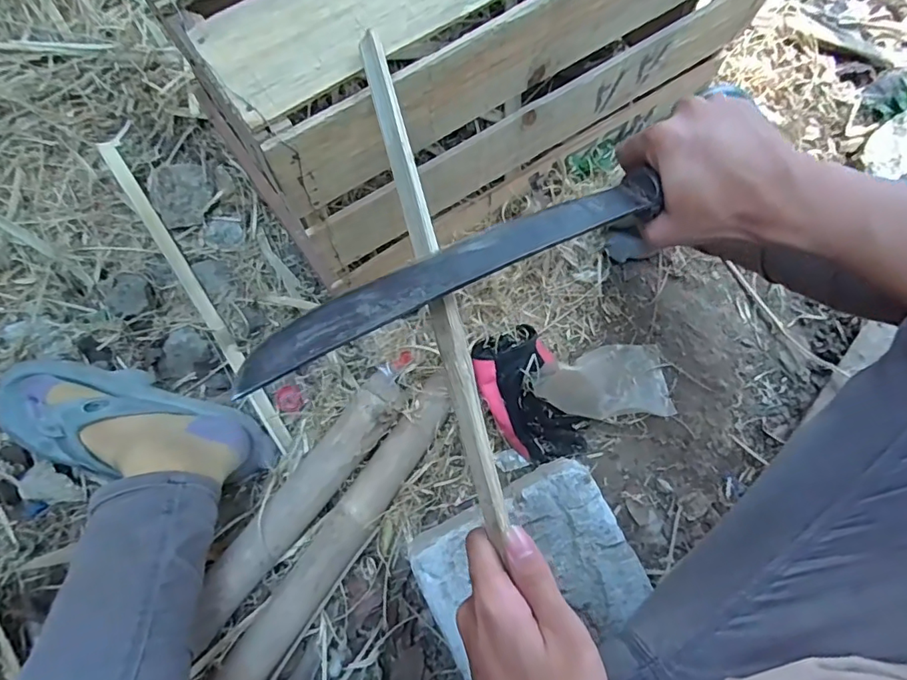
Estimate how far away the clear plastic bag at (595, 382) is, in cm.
61.4
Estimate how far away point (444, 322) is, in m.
0.32
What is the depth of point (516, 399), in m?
0.58
